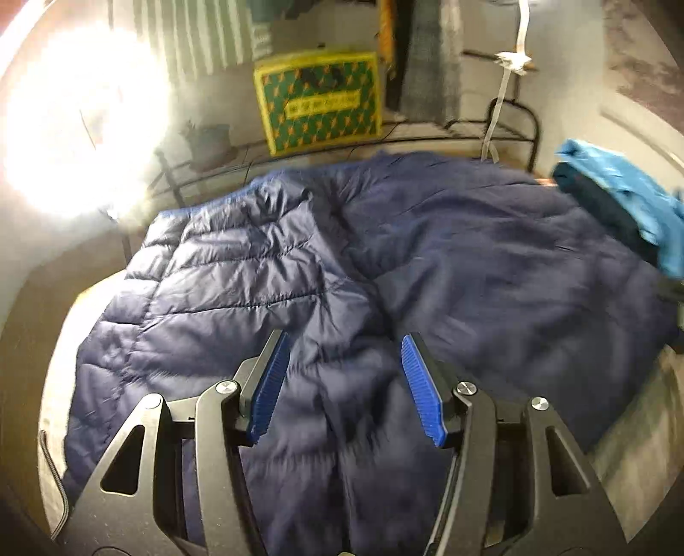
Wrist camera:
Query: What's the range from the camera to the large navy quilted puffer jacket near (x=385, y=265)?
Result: 182 millimetres
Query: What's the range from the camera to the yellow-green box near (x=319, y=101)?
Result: 618 millimetres
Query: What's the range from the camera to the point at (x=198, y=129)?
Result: 664 millimetres
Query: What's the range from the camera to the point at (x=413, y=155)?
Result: 274 millimetres
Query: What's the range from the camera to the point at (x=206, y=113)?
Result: 645 millimetres
